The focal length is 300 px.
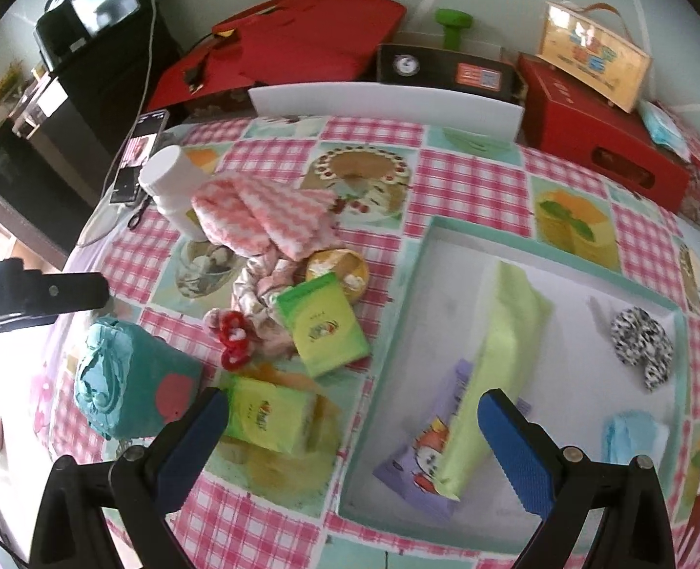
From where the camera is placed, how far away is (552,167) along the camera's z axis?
0.280 meters

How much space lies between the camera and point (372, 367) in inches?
8.43

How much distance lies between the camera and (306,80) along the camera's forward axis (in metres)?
0.362

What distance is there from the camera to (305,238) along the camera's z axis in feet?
0.798

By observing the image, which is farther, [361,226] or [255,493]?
[361,226]

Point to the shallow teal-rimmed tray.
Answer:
[426, 238]

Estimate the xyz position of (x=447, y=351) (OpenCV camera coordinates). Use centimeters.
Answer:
(7.2, 4.9, 20.8)

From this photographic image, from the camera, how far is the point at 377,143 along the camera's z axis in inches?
12.52

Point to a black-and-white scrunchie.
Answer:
[639, 343]

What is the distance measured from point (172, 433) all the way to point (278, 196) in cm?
22.8

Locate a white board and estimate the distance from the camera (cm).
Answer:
(383, 98), 35.0 cm

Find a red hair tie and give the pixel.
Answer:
(233, 340)

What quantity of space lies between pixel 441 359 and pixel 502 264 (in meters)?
0.097

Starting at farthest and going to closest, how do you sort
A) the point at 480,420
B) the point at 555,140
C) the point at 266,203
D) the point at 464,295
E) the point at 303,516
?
the point at 555,140 > the point at 266,203 > the point at 464,295 > the point at 303,516 > the point at 480,420

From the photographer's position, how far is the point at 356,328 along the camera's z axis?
7.98 inches

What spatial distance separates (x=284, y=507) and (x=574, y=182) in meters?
0.436

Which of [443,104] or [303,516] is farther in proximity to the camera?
[443,104]

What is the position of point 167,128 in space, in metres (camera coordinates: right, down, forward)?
(-0.424, -0.373, 0.538)

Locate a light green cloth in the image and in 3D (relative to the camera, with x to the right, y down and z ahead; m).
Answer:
[495, 362], at (0.096, 0.050, 0.176)

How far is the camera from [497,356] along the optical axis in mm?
179

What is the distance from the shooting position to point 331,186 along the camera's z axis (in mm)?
300

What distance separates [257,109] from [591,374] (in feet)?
1.839

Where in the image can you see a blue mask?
[633,438]
